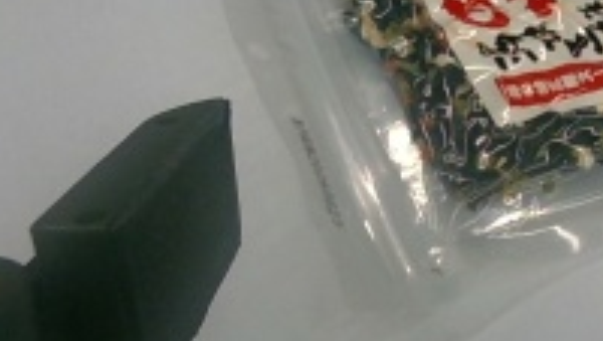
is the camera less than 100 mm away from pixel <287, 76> Nope
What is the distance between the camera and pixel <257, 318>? 18.5 cm
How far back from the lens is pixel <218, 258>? 10.0 cm
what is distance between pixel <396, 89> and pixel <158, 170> 16.2 cm
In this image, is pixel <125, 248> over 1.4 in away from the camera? Yep
